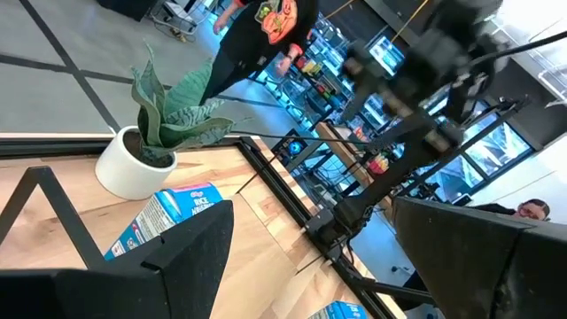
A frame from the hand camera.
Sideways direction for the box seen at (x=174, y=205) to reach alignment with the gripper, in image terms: right.
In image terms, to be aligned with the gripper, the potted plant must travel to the right.
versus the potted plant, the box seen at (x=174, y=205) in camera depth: closer
